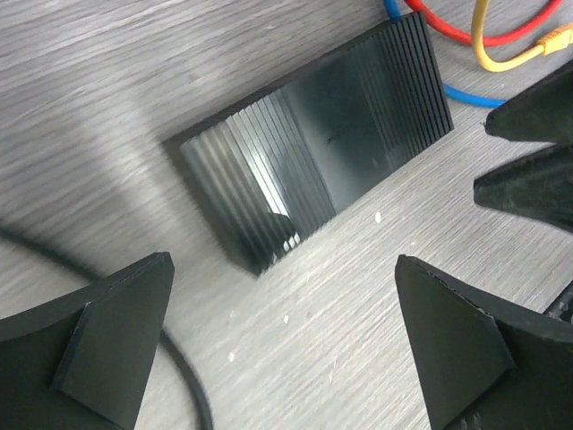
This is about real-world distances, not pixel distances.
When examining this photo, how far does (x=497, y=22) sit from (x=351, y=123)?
0.535 feet

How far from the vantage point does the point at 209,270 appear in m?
0.183

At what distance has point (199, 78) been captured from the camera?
0.167 metres

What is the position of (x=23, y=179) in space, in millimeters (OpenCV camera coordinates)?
(-97, -13, 142)

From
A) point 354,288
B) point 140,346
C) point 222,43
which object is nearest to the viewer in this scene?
point 140,346

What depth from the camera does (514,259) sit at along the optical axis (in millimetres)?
315

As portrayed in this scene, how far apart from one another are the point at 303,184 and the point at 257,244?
0.110 feet

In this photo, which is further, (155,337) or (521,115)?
(521,115)

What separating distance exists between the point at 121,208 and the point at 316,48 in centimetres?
12.0

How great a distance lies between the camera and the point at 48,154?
144 mm

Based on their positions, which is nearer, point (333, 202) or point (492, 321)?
point (492, 321)

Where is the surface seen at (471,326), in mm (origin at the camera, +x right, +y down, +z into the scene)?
(43, 26, 89)

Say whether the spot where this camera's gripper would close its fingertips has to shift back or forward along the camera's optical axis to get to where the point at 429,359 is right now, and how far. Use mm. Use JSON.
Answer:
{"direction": "back", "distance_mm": 34}

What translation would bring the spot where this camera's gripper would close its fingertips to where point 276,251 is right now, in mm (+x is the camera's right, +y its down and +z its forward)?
(-3, -3, 22)

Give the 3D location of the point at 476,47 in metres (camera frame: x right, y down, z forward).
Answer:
(0.109, -0.096, 0.219)

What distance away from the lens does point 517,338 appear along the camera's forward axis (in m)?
0.072

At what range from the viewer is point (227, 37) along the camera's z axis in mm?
170

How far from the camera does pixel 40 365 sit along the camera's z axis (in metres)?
0.071

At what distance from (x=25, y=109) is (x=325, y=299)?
16.7 cm

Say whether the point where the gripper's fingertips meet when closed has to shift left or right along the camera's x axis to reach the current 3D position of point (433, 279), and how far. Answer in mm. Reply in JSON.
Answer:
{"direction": "right", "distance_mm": 45}

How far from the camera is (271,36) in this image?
18.0cm

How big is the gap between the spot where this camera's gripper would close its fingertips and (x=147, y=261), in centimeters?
4.9

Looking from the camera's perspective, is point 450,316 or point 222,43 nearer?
point 450,316

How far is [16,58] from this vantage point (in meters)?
0.135

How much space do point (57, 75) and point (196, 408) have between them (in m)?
0.161

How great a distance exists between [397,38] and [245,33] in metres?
0.072

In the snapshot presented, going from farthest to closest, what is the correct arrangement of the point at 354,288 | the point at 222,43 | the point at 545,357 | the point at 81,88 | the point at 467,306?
1. the point at 354,288
2. the point at 222,43
3. the point at 81,88
4. the point at 467,306
5. the point at 545,357
